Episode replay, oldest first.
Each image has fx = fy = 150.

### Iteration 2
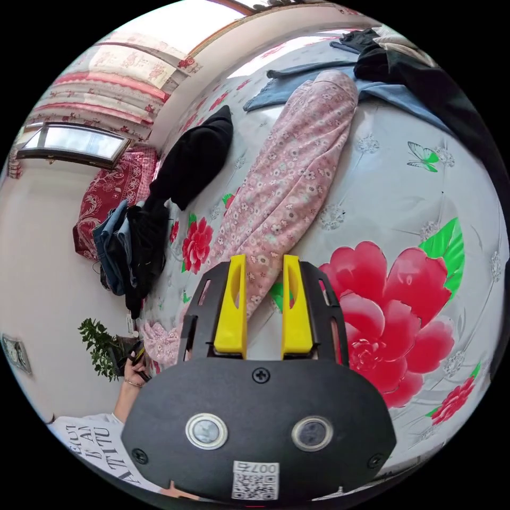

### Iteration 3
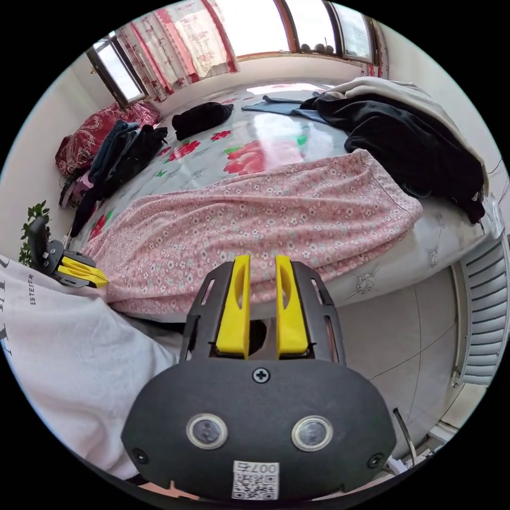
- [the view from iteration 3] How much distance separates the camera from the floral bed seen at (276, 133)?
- 334 millimeters
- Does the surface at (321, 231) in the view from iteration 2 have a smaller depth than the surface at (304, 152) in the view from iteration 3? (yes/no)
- yes
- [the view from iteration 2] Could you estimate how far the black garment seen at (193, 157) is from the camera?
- 253 millimeters
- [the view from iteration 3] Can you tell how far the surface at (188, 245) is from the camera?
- 231 millimeters
